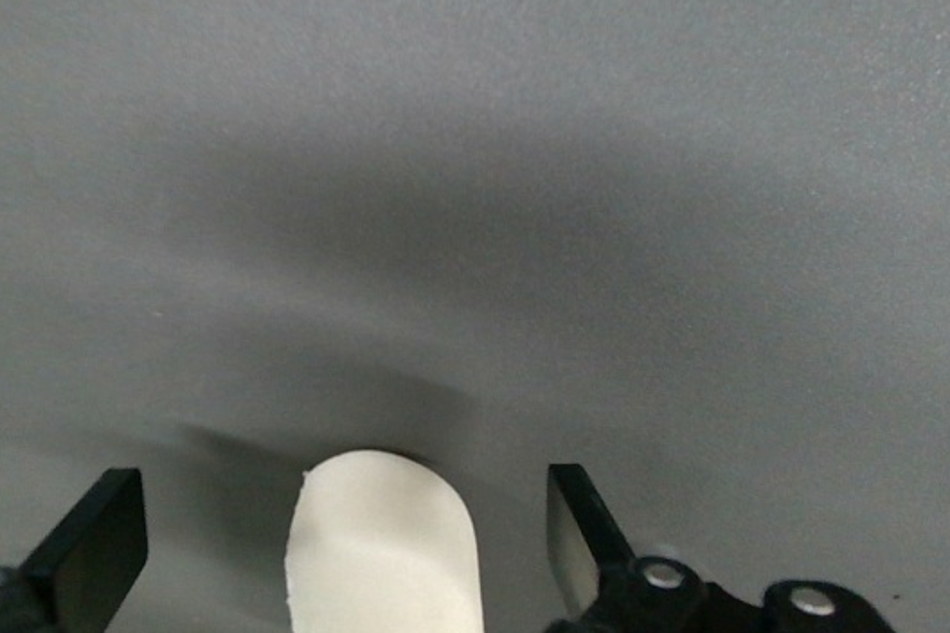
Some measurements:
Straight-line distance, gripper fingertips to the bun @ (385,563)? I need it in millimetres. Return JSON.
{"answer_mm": 23}

